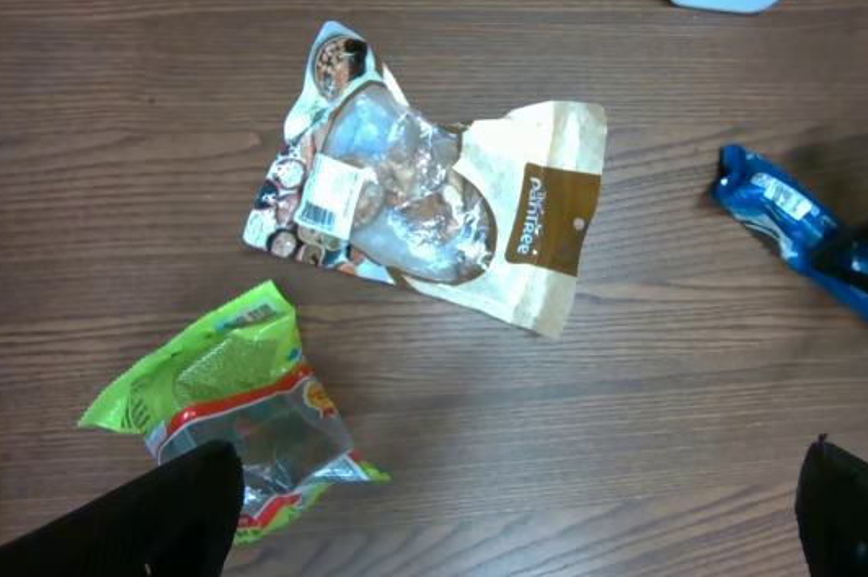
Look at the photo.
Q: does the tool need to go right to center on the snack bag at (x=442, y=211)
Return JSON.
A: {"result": false}
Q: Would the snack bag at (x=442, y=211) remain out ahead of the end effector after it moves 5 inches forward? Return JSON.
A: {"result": true}
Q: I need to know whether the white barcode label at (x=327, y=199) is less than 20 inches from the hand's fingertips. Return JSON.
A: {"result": true}
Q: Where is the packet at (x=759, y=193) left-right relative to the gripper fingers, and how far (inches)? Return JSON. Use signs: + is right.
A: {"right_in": 7.2}
